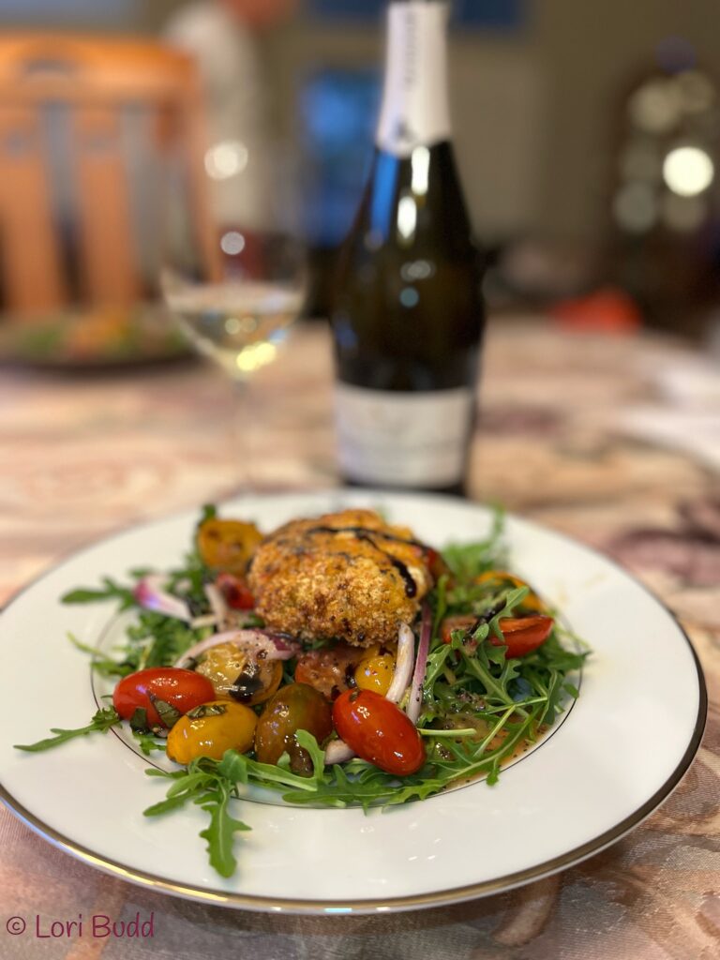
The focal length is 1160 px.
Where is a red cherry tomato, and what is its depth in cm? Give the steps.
Location: (511, 631)
Endpoints: (441, 626), (549, 635)
Size in pixels = √((549 - 441)² + (635 - 626)²) = 108 px
Real size ≈ 4.1 cm
Distance = focal length · real size / size in pixels = 1160 · 4.1 / 108 = 44.0 cm
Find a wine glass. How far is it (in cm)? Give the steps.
Location: (235, 263)
Endpoints: (241, 145), (244, 485)
Size in pixels = √((244 - 241)² + (485 - 145)²) = 340 px
Real size ≈ 20.2 cm
Distance = focal length · real size / size in pixels = 1160 · 20.2 / 340 = 68.9 cm
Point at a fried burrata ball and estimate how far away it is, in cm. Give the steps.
Location: (341, 577)
Endpoints: (248, 578), (431, 577)
Size in pixels = √((431 - 248)² + (578 - 577)²) = 183 px
Real size ≈ 7.1 cm
Distance = focal length · real size / size in pixels = 1160 · 7.1 / 183 = 45.0 cm
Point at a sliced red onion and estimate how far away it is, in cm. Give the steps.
Location: (247, 642)
Endpoints: (183, 653), (298, 643)
Size in pixels = √((298 - 183)² + (653 - 643)²) = 115 px
Real size ≈ 4.5 cm
Distance = focal length · real size / size in pixels = 1160 · 4.5 / 115 = 45.4 cm
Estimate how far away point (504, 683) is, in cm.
42.9
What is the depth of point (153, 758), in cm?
40.4
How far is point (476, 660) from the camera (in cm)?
43.2
